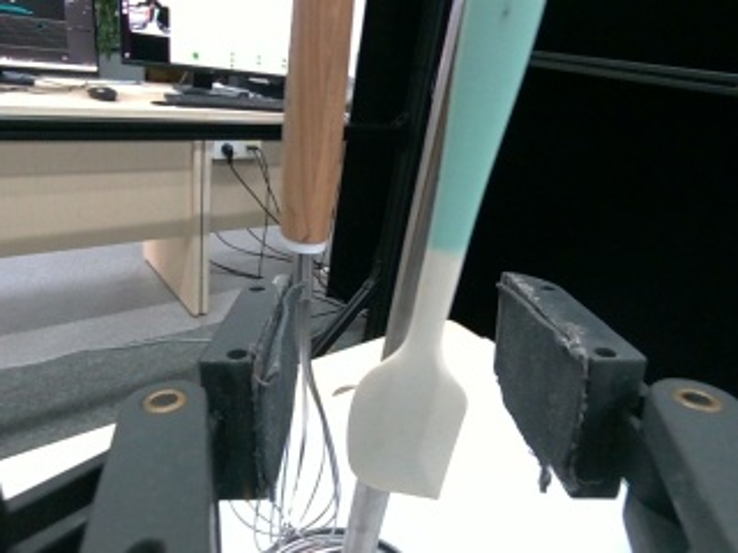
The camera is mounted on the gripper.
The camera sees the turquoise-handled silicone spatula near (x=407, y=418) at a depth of 0.6 ft.
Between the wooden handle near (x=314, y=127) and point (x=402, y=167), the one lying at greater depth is point (x=402, y=167).
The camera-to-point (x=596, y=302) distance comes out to 4.1 ft.
